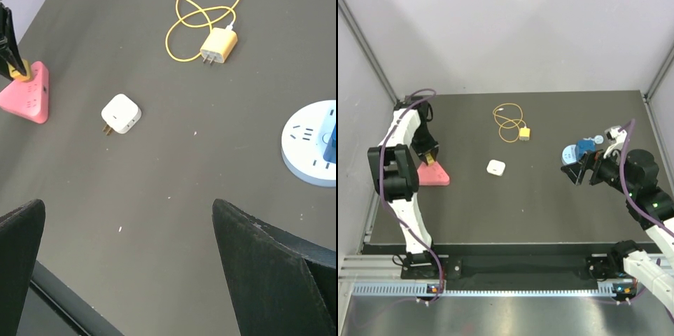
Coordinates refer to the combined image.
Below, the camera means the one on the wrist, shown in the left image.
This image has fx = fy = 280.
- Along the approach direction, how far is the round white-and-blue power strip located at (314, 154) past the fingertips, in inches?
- About 5.4 inches along the axis.
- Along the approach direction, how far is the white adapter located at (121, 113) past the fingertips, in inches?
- About 11.9 inches along the axis.
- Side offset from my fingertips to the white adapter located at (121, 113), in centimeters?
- Just about 1.8 centimeters left.
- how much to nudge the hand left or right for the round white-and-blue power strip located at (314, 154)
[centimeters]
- Around 21.1 centimeters right.
